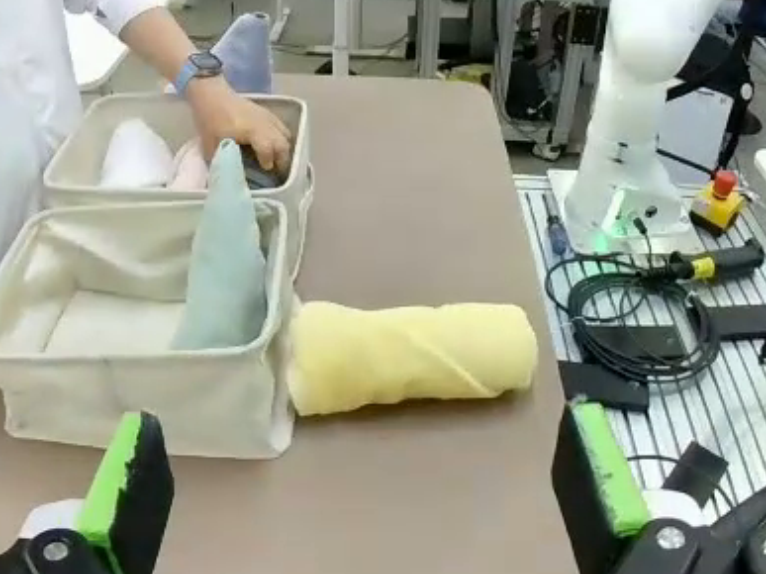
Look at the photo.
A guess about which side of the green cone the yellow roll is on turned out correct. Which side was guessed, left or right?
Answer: right
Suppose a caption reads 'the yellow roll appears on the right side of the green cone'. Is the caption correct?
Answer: yes
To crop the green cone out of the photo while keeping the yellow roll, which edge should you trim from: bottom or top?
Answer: top
